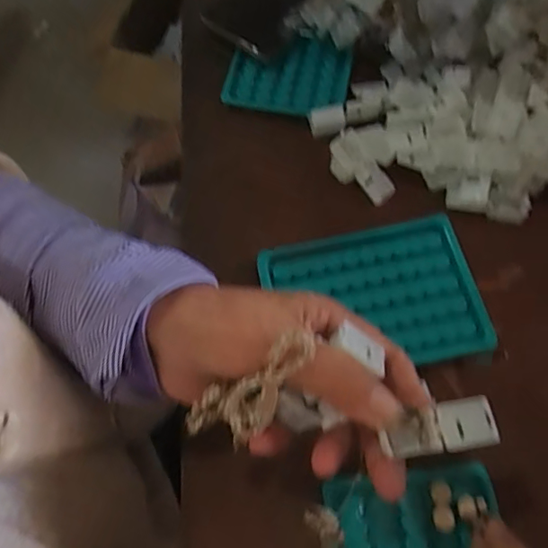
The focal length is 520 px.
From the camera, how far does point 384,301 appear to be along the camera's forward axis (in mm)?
342

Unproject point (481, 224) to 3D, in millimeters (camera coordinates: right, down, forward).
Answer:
(145, -35, 368)

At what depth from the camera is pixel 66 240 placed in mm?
299

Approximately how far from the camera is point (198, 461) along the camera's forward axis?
1.022 ft

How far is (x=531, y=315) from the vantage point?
349 millimetres

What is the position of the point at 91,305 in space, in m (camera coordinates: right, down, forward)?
(-0.094, 0.016, 0.268)

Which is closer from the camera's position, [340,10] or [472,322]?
[472,322]

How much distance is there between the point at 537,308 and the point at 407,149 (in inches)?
5.53

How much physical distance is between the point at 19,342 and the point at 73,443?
73 millimetres

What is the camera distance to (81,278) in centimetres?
27.4

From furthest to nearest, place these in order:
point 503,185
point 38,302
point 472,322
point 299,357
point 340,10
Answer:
point 340,10
point 503,185
point 472,322
point 38,302
point 299,357

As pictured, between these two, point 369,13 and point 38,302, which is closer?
point 38,302

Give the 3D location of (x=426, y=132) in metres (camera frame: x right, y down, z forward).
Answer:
(0.114, -0.106, 0.392)

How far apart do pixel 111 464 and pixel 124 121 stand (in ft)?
4.805

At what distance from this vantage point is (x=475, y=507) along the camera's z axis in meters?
0.292

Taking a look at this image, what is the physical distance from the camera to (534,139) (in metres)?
0.362

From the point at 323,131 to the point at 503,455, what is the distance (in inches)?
10.00

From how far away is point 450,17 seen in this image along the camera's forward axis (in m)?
0.351

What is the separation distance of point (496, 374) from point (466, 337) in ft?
0.118

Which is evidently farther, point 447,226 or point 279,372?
point 447,226

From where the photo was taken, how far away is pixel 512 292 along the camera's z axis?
0.353 metres

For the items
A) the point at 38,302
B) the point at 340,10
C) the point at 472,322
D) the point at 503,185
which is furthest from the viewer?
the point at 340,10

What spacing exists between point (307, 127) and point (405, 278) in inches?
5.54
